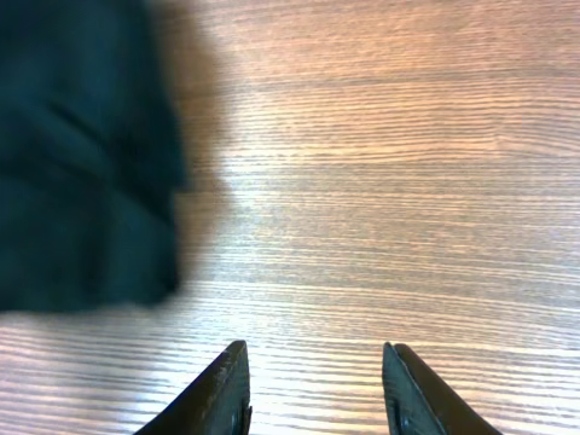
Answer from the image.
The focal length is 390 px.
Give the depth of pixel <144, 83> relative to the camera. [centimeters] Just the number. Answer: 29.4
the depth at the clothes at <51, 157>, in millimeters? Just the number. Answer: 322
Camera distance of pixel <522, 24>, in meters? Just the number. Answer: 0.227
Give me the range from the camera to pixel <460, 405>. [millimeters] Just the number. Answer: 61
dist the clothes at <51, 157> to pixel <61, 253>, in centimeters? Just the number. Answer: 7.5
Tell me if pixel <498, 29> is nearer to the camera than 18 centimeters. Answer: No.
